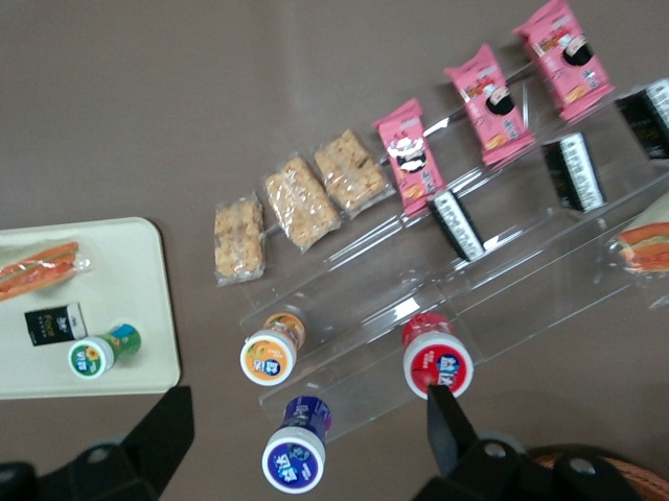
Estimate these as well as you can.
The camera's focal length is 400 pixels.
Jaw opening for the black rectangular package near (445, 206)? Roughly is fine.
0.03 metres
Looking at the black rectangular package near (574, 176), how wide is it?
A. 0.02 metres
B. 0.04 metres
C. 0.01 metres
B.
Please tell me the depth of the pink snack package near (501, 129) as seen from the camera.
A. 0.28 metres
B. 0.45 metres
B.
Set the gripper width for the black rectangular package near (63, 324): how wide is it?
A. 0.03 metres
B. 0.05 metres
B.
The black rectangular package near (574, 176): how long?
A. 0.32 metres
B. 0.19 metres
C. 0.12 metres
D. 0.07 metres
D.
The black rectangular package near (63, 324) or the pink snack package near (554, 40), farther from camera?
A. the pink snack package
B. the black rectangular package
B.
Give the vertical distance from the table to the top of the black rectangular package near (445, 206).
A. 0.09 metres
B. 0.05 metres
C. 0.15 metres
C.
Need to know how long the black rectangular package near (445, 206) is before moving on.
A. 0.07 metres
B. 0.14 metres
A.
